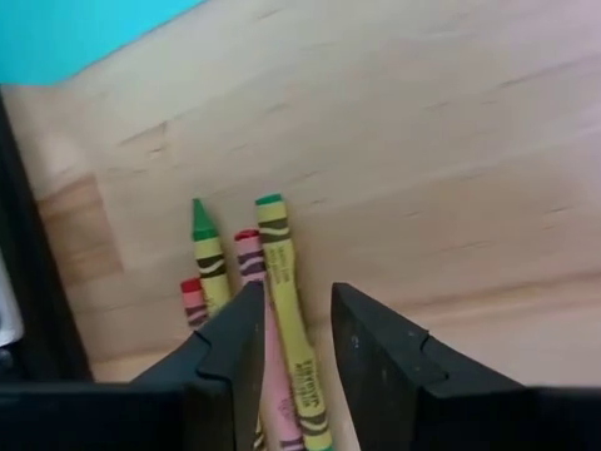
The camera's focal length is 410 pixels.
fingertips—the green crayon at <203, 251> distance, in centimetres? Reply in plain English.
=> The green crayon at <203, 251> sits 3.8 centimetres from the gripper's fingertips.
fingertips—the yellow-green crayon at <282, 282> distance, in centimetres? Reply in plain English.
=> The yellow-green crayon at <282, 282> sits 1.2 centimetres from the gripper's fingertips.
